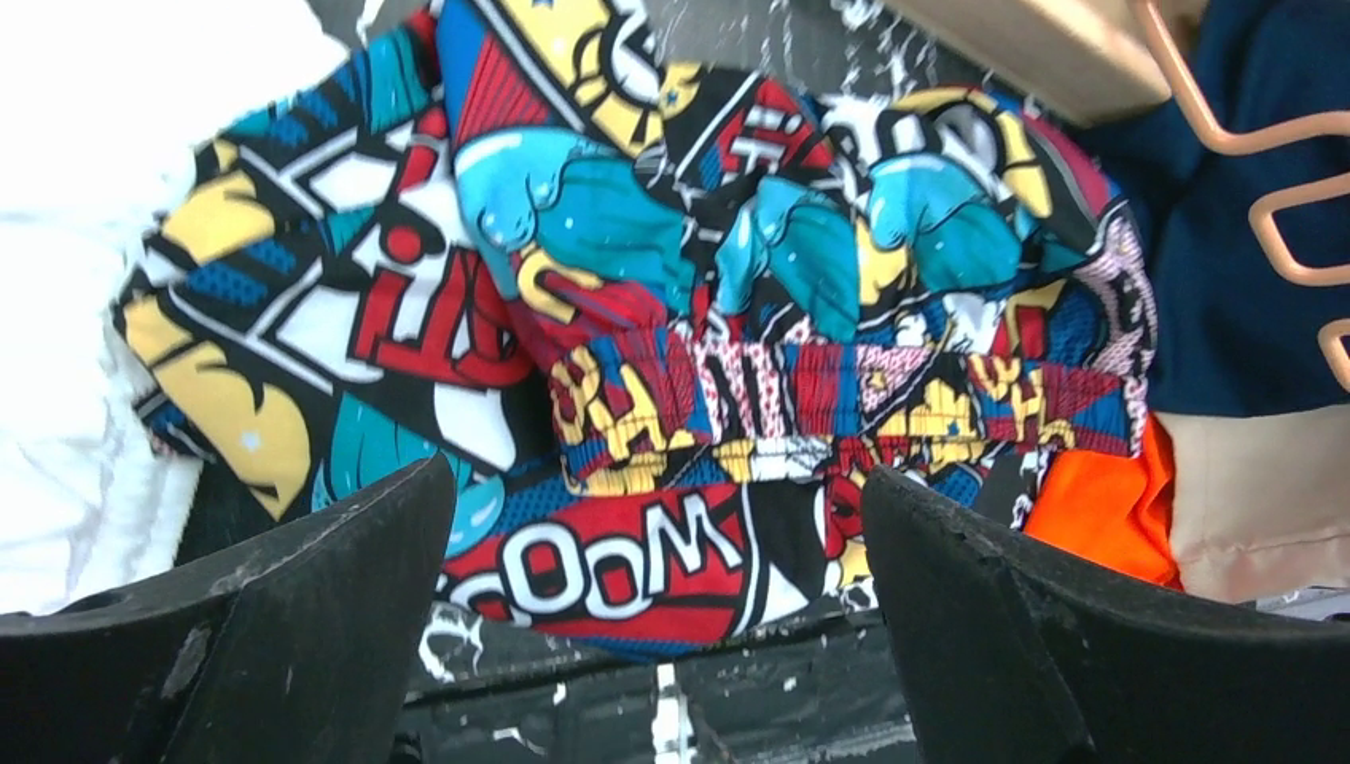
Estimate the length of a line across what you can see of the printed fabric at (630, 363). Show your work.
True span ≈ 24.3 cm
Edge pixels: (560, 634), (707, 67)
Span in pixels = √((707 − 560)² + (634 − 67)²) = 586 px
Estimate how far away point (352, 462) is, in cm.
22.1
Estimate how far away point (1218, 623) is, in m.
0.061
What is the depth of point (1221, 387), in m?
0.407
